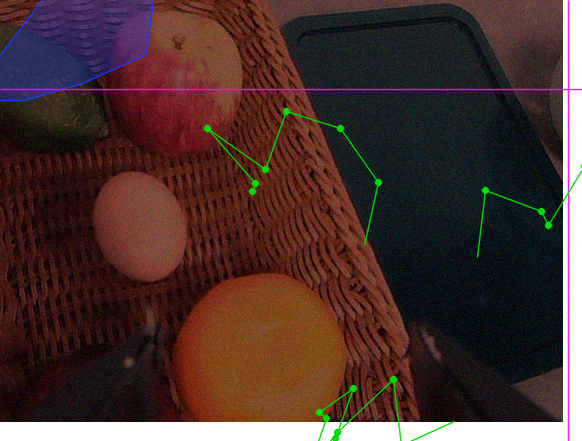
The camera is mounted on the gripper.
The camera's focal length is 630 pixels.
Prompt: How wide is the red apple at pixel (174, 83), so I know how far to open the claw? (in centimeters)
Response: 6.9

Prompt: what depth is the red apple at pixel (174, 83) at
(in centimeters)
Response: 30.7

